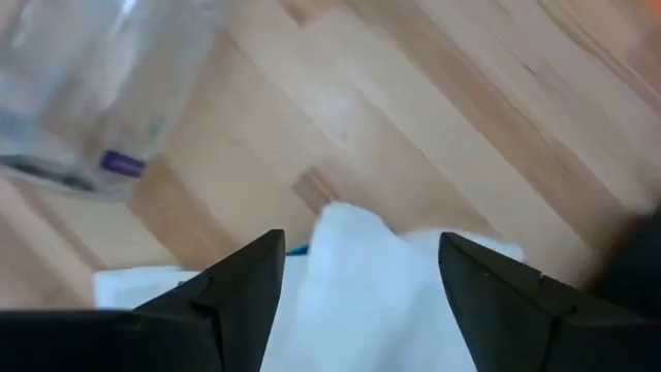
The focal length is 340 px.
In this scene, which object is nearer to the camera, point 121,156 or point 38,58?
point 121,156

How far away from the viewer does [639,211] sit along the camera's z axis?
10.17 inches

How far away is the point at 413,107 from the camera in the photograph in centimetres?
25.1

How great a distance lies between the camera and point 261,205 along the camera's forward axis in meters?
0.236

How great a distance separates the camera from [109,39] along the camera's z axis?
0.777 ft

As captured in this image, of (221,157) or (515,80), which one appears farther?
(515,80)

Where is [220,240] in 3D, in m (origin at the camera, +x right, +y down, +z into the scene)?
(-0.076, 0.036, 0.231)

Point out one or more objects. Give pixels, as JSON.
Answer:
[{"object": "cloth", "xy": [362, 279]}]

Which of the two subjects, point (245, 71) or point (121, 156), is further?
point (245, 71)

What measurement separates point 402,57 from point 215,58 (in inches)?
5.45

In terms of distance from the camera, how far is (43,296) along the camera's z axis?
0.716ft

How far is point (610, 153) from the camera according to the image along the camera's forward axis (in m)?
0.261

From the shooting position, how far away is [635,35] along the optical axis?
0.892 ft

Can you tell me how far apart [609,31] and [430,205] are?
0.686 ft

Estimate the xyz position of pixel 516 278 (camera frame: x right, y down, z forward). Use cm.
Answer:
(4.0, 1.9, 7.1)

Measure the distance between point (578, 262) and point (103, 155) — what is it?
0.324 metres

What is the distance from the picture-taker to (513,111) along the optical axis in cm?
25.7

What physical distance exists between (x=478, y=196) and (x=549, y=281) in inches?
7.48
